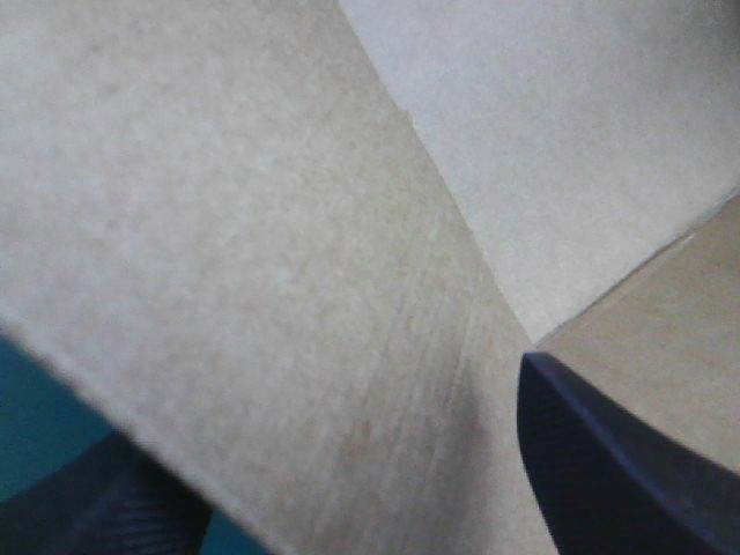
lens-to-point (x=424, y=26) distance - 190 millimeters.
point (x=170, y=435)/point (x=260, y=102) farther from lens - Point (x=260, y=102).
point (x=671, y=81) distance from lens - 217 millimeters.
less depth (point (x=98, y=523) vs point (x=194, y=526)) - Point (x=98, y=523).
point (x=226, y=213) camera distance - 87 millimeters.
